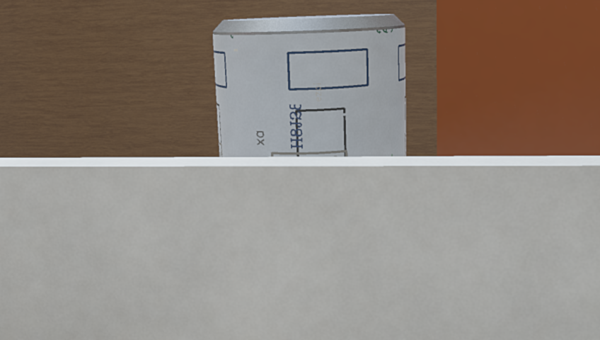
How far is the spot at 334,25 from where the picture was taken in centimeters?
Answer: 27.8 centimeters
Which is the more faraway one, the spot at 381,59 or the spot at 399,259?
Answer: The spot at 381,59
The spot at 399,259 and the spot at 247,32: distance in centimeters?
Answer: 11.6 centimeters
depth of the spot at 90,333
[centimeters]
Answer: 22.1 centimeters
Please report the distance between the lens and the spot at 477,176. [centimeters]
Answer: 19.4 centimeters
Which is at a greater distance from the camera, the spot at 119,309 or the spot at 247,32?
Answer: The spot at 247,32
